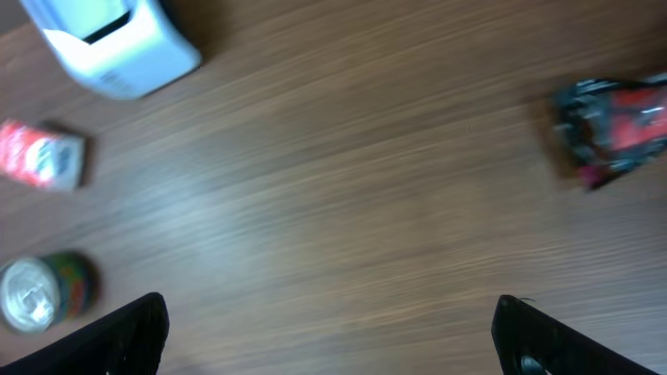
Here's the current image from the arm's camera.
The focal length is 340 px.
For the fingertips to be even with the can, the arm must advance 17.2 centimeters.
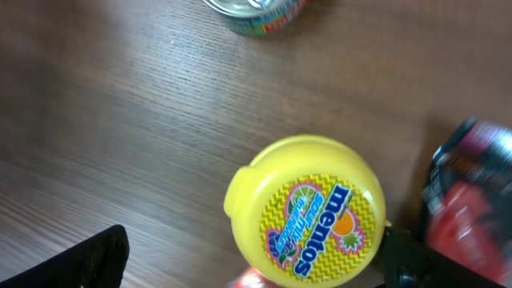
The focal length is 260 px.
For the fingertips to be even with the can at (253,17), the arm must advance 9.5 centimeters.
